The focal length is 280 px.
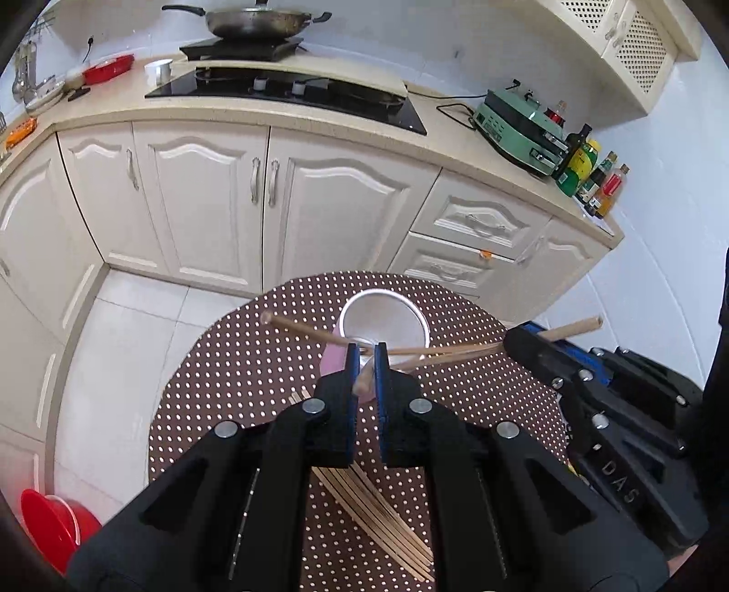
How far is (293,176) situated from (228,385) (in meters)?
0.504

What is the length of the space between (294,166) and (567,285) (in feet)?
3.614

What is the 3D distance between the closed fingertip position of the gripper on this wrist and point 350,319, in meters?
0.107

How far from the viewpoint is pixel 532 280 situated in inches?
36.41

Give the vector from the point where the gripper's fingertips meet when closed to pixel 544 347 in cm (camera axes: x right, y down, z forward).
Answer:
(8.1, -0.5, -2.5)

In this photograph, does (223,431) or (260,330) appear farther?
(260,330)

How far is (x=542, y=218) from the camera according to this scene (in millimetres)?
692

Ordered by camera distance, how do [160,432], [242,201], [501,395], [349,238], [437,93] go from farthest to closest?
[437,93], [349,238], [242,201], [501,395], [160,432]

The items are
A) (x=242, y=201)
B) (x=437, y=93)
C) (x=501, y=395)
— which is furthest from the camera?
(x=437, y=93)

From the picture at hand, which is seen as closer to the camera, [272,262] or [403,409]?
[403,409]

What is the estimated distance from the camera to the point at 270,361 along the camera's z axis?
0.285 metres

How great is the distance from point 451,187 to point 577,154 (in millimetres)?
558

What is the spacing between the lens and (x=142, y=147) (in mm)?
484

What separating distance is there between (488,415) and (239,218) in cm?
73.4

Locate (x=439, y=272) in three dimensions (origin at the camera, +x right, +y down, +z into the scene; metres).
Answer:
(0.240, -0.030, 0.897)

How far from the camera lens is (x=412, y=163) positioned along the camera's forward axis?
0.587 m

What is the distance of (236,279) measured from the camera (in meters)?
0.933

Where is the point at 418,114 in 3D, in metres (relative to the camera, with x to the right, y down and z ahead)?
(0.148, -0.476, 0.694)

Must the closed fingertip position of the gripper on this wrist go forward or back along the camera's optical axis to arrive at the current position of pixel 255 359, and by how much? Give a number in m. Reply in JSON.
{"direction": "forward", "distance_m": 0.148}

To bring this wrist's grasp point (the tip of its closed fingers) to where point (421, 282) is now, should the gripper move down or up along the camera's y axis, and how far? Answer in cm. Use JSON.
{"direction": "up", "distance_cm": 3.4}

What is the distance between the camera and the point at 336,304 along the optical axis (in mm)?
352

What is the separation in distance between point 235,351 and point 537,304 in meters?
1.181

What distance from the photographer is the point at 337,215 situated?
71.1 cm

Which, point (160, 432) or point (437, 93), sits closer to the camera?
point (160, 432)

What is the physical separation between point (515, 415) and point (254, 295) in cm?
95.5

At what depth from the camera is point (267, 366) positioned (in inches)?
10.95

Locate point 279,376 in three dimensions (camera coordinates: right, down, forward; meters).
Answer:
(-0.092, 0.101, 0.276)
